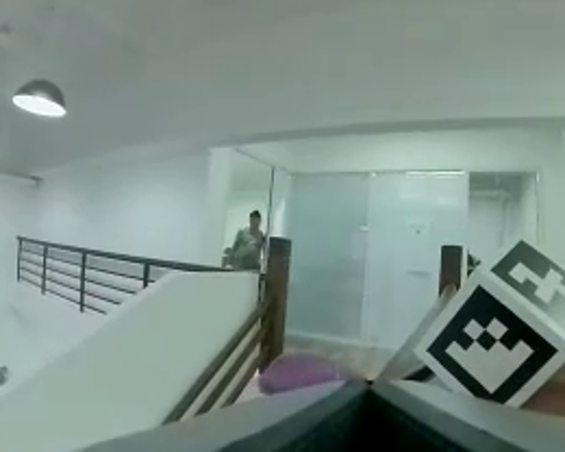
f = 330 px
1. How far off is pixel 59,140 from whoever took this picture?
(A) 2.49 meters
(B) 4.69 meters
B
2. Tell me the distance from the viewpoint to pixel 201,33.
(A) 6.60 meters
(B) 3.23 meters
B
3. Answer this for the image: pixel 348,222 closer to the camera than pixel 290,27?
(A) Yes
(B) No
B
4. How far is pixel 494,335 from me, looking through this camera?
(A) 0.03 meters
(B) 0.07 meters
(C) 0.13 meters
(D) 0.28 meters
C
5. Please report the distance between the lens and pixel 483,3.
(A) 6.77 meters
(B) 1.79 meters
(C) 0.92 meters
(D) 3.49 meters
B
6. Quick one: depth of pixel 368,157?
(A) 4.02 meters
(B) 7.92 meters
A
